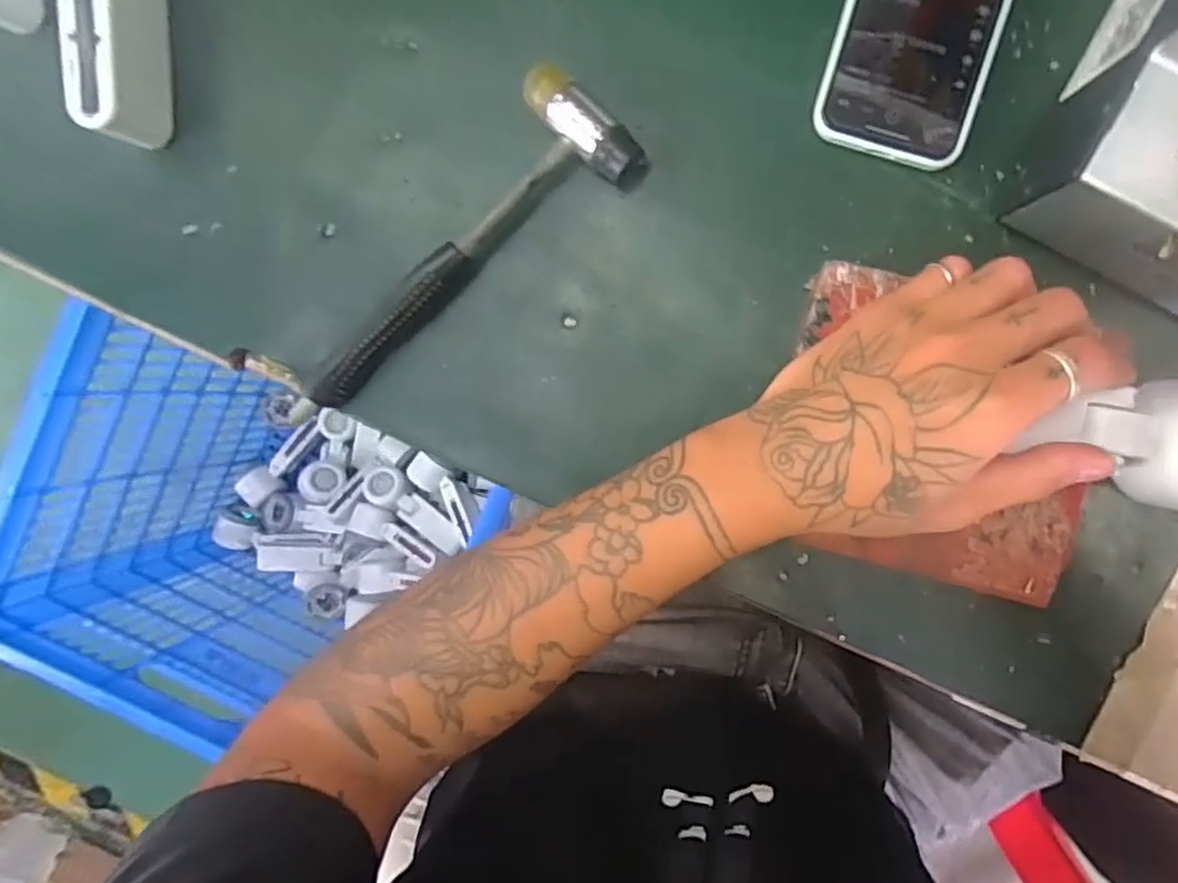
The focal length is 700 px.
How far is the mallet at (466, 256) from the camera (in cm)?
34.8
